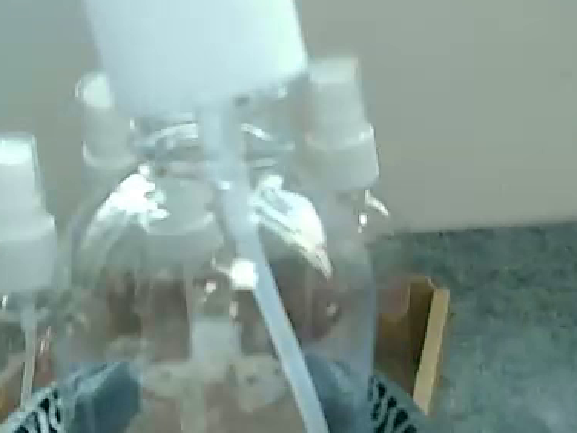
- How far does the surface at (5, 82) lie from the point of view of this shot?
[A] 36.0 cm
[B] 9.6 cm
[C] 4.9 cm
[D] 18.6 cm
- A
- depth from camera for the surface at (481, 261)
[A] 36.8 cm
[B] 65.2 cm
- A
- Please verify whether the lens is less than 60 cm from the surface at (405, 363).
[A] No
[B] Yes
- B
